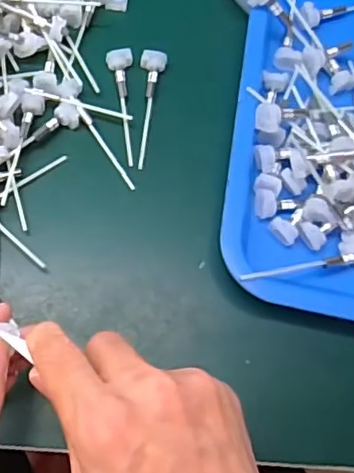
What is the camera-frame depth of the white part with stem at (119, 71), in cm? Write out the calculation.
Opposite edges: (126, 48), (127, 165)
Real span across the view ≈ 8.2 cm
Span in pixels = √((127 - 126)² + (165 - 48)²) = 117 px
Focal length ≈ 580 px
Depth = focal length × real span / span in pixels = 580 × 8.2 / 117 = 40.6 cm
